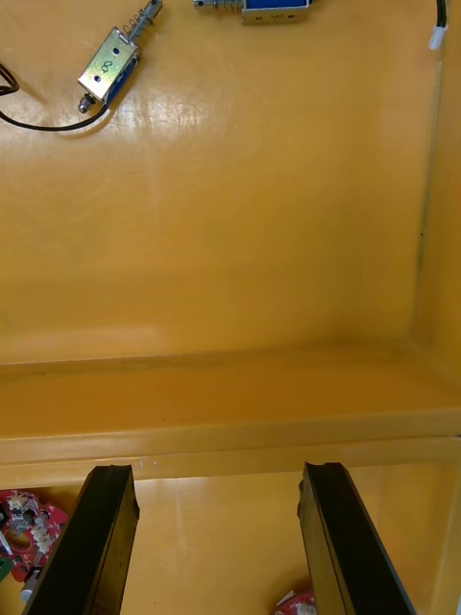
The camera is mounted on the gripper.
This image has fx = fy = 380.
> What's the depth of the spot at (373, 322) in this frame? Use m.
Around 0.232 m.
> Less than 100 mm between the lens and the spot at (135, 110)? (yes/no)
No.
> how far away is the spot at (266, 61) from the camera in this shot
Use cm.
Around 18.6 cm.
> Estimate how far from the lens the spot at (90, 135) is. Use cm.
Around 19.4 cm.
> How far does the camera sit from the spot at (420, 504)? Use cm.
Around 22.5 cm.
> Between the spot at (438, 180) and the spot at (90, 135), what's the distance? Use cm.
Around 18.6 cm.
